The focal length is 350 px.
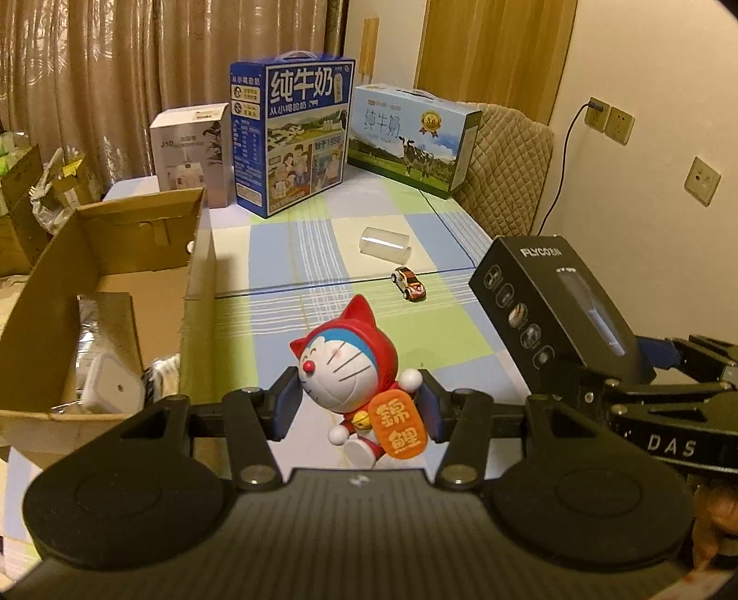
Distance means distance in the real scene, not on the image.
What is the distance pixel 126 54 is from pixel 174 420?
1.744 m

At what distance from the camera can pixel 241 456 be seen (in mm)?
66

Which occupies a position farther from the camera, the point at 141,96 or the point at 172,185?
the point at 141,96

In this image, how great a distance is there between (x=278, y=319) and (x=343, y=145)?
16.62 inches

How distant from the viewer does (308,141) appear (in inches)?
22.98

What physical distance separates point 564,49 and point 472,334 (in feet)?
3.223

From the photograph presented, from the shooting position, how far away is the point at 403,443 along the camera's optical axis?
0.411 feet

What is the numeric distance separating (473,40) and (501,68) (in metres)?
0.123

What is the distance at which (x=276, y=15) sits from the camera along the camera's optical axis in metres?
1.096

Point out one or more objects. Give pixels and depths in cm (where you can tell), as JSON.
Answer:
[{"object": "checked table", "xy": [295, 258], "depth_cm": 52.7}, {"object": "open cardboard box", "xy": [115, 286]}, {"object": "small toy car", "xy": [409, 282], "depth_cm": 48.8}, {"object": "quilted chair", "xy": [507, 166], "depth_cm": 91.5}, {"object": "white product box", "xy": [191, 147], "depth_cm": 51.6}, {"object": "red-hooded cat figurine", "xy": [350, 364], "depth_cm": 13.4}]

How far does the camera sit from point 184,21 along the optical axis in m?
1.002

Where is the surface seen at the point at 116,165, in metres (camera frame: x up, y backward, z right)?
(0.633, -1.329, -1.223)

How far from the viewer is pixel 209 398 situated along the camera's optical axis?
0.299 metres

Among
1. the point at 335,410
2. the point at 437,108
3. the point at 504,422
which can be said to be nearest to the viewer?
the point at 504,422

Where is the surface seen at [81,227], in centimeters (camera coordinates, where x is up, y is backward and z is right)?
(9.3, -37.2, -40.3)

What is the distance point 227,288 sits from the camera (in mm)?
461

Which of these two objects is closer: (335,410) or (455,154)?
(335,410)

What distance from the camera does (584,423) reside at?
0.072m
